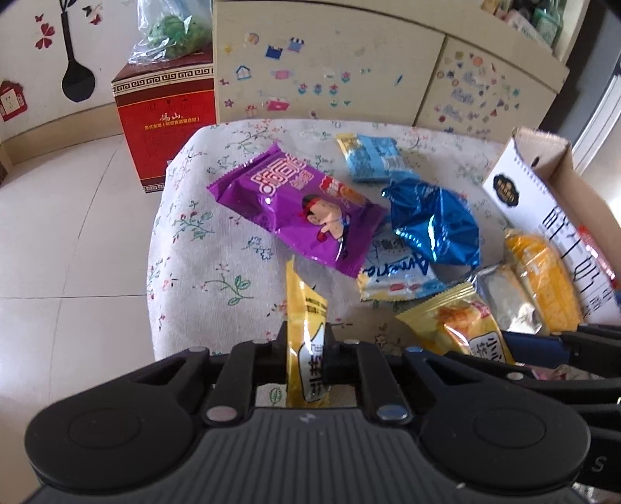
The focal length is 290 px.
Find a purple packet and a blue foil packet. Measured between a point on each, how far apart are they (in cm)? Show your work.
Purple packet: at (326, 221), depth: about 18.0 cm
Blue foil packet: at (430, 216), depth: about 17.8 cm
Gap in the image plane: about 6.9 cm
Depth gap = 18.0 - 17.8 = 0.2 cm
Total distance = sqrt(gap in the image plane^2 + depth gap^2) = sqrt(6.9^2 + 0.2^2) = 6.9 cm
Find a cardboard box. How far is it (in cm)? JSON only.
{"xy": [165, 102], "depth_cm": 43.1}
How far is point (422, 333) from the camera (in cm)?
14.0
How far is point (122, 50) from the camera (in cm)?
51.3
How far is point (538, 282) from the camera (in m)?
0.179
